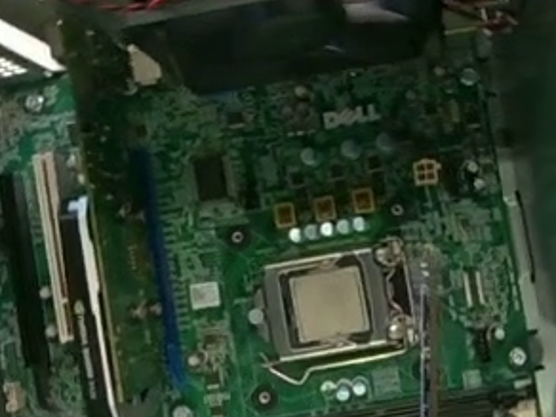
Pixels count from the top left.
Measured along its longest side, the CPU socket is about 2.6 inches.
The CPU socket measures 1.8 inches across.
